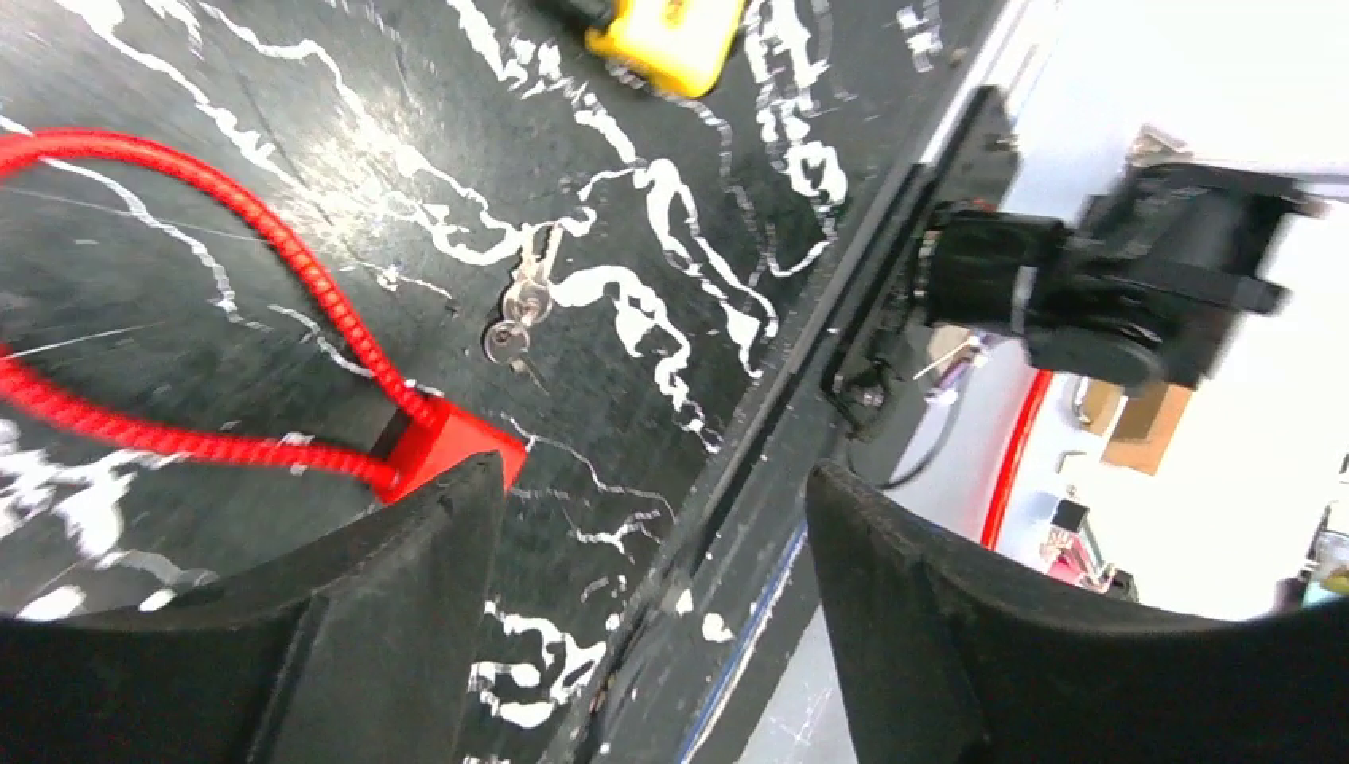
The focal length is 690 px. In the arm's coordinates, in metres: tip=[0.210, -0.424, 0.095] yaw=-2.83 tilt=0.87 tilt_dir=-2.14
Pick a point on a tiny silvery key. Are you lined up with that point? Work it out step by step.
Tiny silvery key: at (517, 311)
Where the gripper would land if lowered vertically: (457, 369)
Error right in the picture ~ 0.023 m
Error up in the picture ~ 0.015 m
Picture right, in the arm's axes = (cos(yaw), sin(yaw)) = (cos(-2.83), sin(-2.83)) = (-0.952, -0.307)
Picture up, in the arm's axes = (-sin(yaw), cos(yaw)) = (0.307, -0.952)
Move = error right * picture right + error up * picture up = 0.023 * (-0.952, -0.307) + 0.015 * (0.307, -0.952) = (-0.017, -0.021) m
New position = tip + move = (0.210, -0.424) + (-0.017, -0.021) = (0.193, -0.445) m
Distance to move = sqrt((-0.017)**2 + (-0.021)**2) = 0.027 m
Lined up (within 0.02 m)? 0.027 >= 0.02, so no
